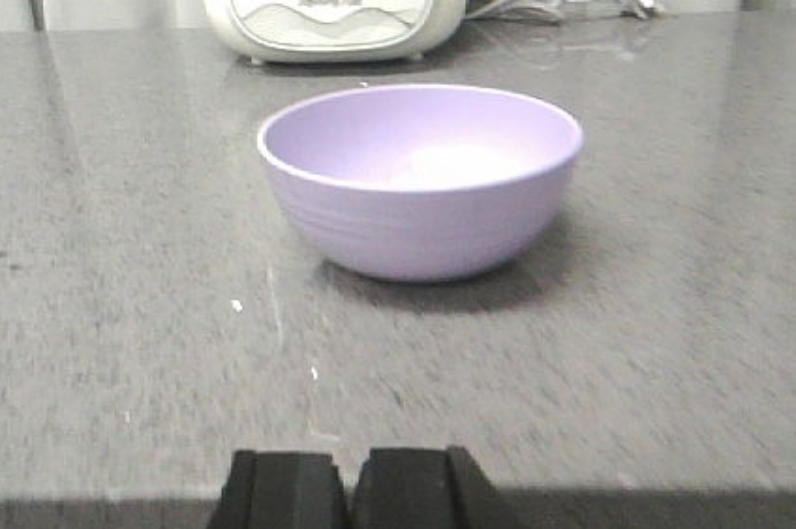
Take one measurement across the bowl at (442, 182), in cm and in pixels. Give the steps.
Real size ≈ 11.3 cm
Edge pixels: (271, 182), (566, 182)
Size in the image = 566 - 271 = 295 px
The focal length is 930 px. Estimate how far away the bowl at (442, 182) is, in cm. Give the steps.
Depth = focal length · real size / size in the image = 930 · 11.3 / 295 = 35.6 cm
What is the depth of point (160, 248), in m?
0.434
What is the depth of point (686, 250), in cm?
41.1
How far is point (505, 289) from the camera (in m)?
0.383
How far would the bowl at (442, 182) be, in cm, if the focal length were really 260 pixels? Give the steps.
Depth = focal length · real size / size in the image = 260 · 11.3 / 295 = 10.0 cm
